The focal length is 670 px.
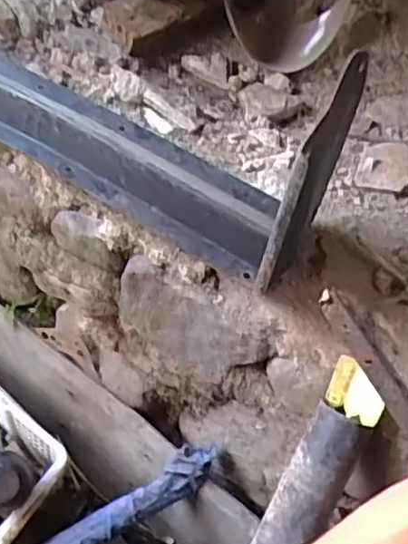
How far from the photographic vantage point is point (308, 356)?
89.5 cm

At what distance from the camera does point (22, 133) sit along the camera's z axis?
3.443ft

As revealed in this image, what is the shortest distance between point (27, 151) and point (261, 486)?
2.106 feet

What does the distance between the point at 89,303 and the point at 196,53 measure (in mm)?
553

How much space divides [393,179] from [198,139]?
0.320 m

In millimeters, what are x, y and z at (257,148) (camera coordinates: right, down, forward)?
(86, -202, 1133)

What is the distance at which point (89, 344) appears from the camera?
44.19 inches

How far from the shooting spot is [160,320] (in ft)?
3.270

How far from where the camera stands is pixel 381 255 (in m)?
0.992

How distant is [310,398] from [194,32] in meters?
0.765

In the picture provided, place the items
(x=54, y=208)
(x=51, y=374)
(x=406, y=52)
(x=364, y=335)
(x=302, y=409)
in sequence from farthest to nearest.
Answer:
(x=406, y=52) > (x=51, y=374) > (x=54, y=208) > (x=302, y=409) > (x=364, y=335)

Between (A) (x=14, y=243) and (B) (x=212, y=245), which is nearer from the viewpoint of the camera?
(B) (x=212, y=245)

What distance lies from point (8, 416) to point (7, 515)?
172mm

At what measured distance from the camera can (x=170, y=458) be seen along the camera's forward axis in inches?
42.07

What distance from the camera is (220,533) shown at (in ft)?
3.631

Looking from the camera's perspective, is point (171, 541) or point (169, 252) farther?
point (171, 541)

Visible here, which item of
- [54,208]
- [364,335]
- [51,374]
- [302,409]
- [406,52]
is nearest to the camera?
[364,335]

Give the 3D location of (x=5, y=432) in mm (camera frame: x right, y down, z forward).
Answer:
(-359, 291, 1182)

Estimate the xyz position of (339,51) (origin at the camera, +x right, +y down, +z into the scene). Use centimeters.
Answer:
(25.5, -41.7, 133.4)

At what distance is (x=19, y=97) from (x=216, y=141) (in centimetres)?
32.4

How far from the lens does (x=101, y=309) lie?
3.473ft

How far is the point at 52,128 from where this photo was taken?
1022 mm
